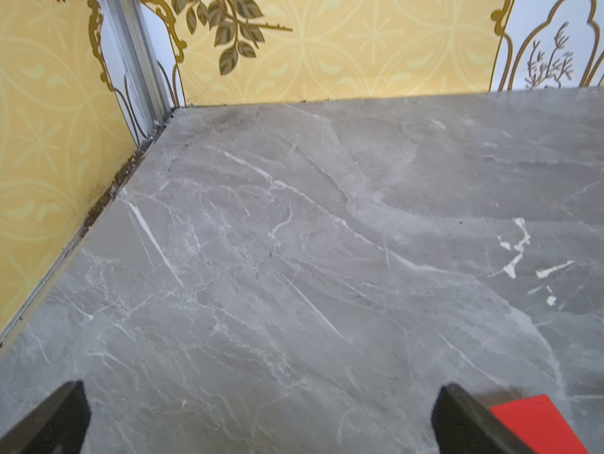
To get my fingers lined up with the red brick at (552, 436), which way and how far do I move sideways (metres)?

Right by 0.134 m

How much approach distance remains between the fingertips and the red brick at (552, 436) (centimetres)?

3.6 cm

